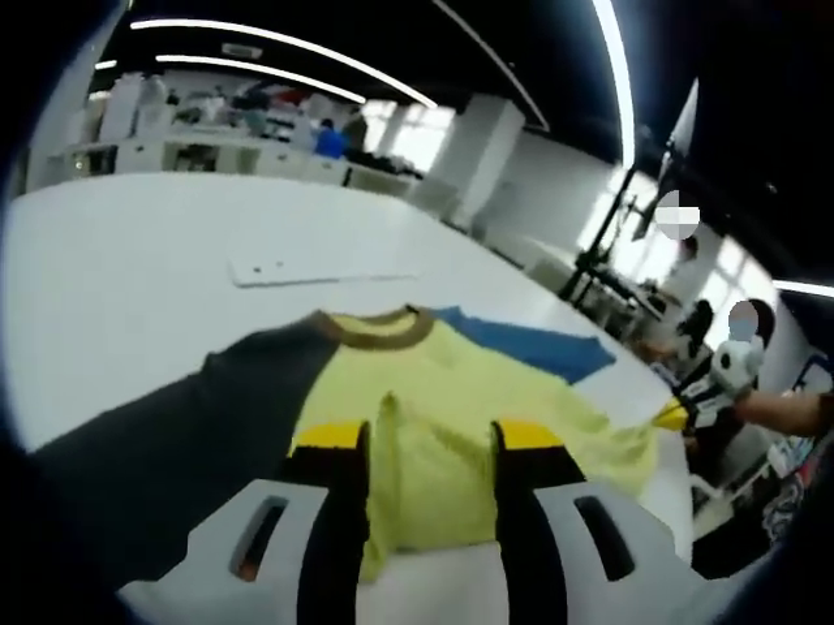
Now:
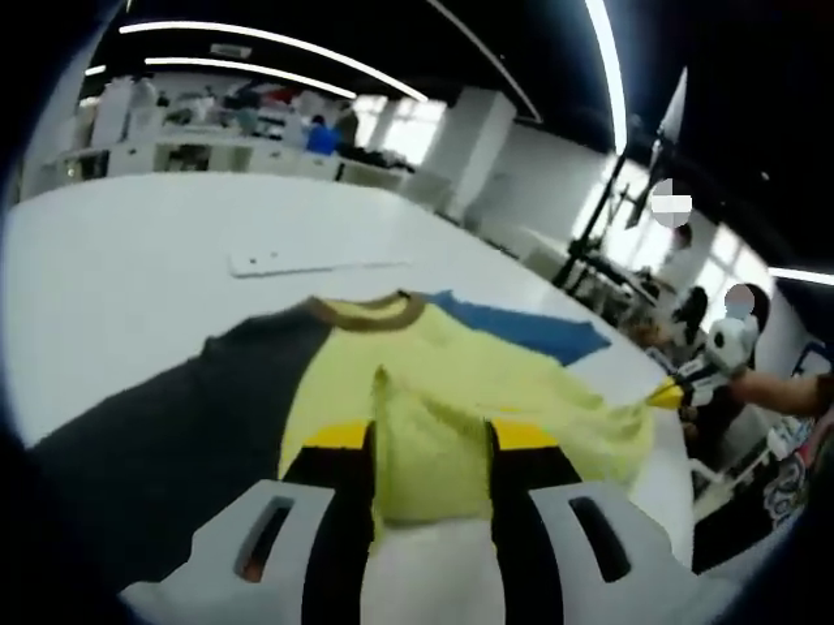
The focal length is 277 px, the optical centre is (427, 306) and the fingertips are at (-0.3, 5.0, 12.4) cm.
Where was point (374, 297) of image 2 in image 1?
[382, 312]
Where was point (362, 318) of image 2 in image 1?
[370, 335]
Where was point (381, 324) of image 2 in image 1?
[388, 342]
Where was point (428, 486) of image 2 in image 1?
[434, 513]
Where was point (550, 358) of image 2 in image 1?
[557, 377]
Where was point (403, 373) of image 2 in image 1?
[410, 395]
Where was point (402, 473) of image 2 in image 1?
[409, 500]
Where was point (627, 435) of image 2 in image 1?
[631, 458]
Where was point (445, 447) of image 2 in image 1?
[451, 474]
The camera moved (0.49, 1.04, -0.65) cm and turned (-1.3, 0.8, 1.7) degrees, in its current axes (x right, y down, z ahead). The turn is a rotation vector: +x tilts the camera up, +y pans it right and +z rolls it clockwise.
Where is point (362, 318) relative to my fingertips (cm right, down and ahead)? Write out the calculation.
Same point in image 1: (370, 335)
Lens distortion: small
Without the rotation = (370, 335) rotated by (1.3, -0.8, -1.7) degrees = (367, 330)
Disparity in y = 330 − 318 = 12 px
Pixels from centre = 330 − 306 = 24 px
Depth = (focal length × move down − pixels from centre × move ahead) / disparity = (277 × 1.04 − 24 × (-0.65)) / 12 = (288.08 − (-15.6)) / 12 = 303.68 / 12 = 25.3 cm
Right of the camera = (x − centre x) × depth / focal length = (362 − 427) × 25.3 / 277 = -5.9 cm
Down from the camera = (y − centre y) × depth / focal length = (318 − 306) × 25.3 / 277 = 1.1 cm
From the fingertips = (right, down, depth) − fingertips = (-5.9, 1.1, 25.3) − (-0.3, 5.0, 12.4) = (-5.6, -3.9, 12.9) cm
Between the fingers? no
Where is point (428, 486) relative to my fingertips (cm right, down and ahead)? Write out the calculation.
Same point in image 1: (434, 513)
Lens distortion: too large to triangulate
Depth by eye ≈ 13.1 cm
Right of the camera ≈ 0.0 cm
Down from the camera ≈ 10.1 cm
From the fingertips = (right, down, depth) − fingertips = (0.0, 10.1, 13.1) − (-0.3, 5.0, 12.4) = (0.3, 5.1, 0.7) cm
Between the fingers? no
